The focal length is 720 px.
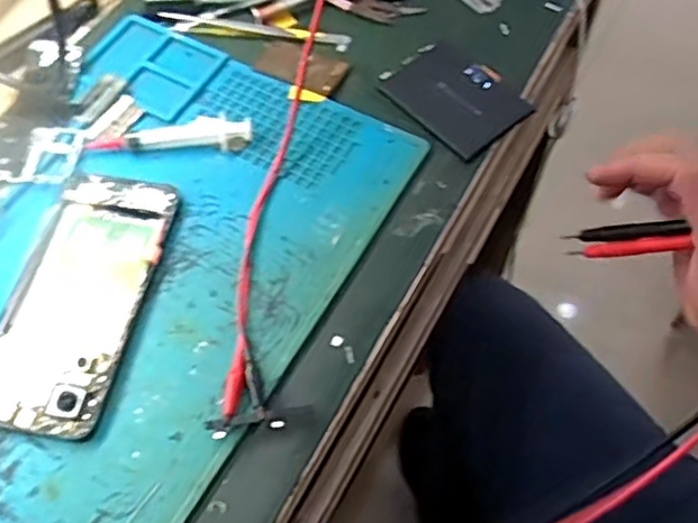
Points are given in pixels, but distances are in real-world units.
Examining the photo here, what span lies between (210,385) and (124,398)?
0.05m

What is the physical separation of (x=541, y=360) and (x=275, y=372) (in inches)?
18.94

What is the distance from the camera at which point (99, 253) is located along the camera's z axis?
422 millimetres

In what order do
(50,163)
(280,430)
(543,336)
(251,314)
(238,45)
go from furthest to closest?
1. (543,336)
2. (238,45)
3. (50,163)
4. (251,314)
5. (280,430)

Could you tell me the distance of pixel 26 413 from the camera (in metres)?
0.37

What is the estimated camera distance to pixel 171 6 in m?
0.52

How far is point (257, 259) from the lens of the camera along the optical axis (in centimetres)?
42.2

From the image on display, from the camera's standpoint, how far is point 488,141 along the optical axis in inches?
17.84

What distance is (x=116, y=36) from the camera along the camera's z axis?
50.7 centimetres

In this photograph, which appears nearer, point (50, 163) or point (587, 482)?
point (50, 163)

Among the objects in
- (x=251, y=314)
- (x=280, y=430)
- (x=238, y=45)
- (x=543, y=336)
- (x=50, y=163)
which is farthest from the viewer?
(x=543, y=336)

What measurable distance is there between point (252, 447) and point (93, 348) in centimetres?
10.3

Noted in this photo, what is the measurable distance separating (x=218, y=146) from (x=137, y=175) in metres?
0.05

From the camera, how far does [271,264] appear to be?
42.0 centimetres

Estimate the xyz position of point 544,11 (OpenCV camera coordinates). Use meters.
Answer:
(0.139, -0.178, 0.509)

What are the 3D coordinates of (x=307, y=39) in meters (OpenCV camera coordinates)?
(-0.028, -0.152, 0.490)

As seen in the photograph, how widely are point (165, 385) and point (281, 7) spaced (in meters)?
0.28

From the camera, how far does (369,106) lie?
47.7cm

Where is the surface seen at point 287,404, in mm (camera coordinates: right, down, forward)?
(-32, 75, 376)

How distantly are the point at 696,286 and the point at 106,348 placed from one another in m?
0.31

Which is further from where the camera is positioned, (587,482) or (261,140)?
(587,482)

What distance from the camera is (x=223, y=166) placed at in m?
0.45

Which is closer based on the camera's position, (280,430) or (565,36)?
(280,430)
